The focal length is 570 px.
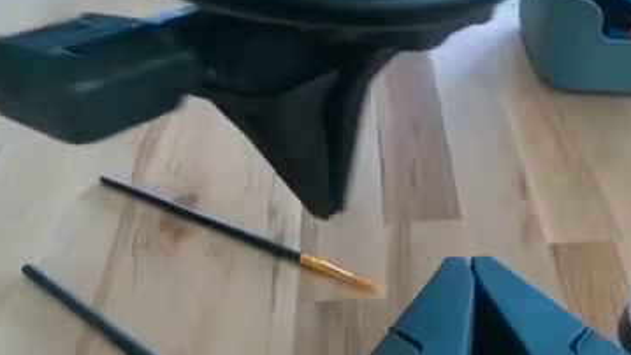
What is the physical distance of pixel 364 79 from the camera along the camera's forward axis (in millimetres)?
217

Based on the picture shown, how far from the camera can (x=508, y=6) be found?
0.477m

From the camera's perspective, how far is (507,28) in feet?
1.471

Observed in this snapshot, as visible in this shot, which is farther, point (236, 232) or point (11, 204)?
point (11, 204)

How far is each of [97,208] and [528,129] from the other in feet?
0.855

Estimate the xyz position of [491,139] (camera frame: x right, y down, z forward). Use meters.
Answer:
(0.113, -0.024, 0.355)

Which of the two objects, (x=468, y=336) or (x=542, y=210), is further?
(x=542, y=210)

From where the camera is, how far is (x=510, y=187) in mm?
324

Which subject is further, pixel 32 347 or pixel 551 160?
pixel 551 160

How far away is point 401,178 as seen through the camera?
1.099ft

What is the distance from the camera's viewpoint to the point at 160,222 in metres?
0.323

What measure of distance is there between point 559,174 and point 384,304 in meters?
0.142

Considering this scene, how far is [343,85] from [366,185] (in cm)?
12.4

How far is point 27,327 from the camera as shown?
282 millimetres

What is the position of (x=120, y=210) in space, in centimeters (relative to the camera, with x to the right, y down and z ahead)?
(-10.2, 1.8, 33.1)

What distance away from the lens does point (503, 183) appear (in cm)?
32.6

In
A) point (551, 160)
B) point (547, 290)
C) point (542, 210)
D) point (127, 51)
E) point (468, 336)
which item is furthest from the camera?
point (551, 160)

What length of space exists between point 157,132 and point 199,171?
0.047 metres

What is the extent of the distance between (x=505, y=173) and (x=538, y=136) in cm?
4.6

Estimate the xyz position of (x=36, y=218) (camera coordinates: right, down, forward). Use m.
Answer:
(-0.144, 0.022, 0.331)

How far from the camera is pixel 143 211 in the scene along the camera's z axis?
329 mm

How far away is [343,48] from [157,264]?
16.1cm

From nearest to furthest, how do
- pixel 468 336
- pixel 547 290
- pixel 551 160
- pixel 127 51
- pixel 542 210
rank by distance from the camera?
1. pixel 468 336
2. pixel 127 51
3. pixel 547 290
4. pixel 542 210
5. pixel 551 160
